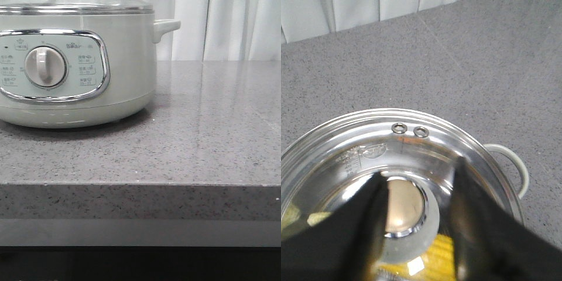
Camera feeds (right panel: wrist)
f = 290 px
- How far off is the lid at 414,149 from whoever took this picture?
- 32.2 cm.
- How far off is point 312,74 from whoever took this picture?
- 52.2 cm.
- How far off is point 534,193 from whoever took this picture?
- 43.5 cm.
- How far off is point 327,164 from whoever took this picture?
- 29.8 cm.
